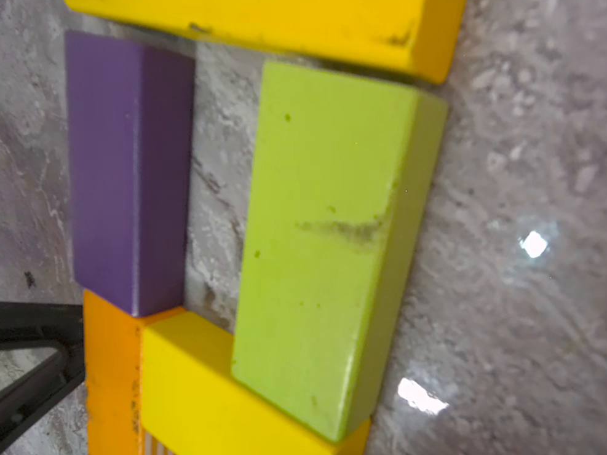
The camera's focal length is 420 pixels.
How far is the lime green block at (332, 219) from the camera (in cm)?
7.1
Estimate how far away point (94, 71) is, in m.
0.10
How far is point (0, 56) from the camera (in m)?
0.14
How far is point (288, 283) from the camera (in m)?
0.08
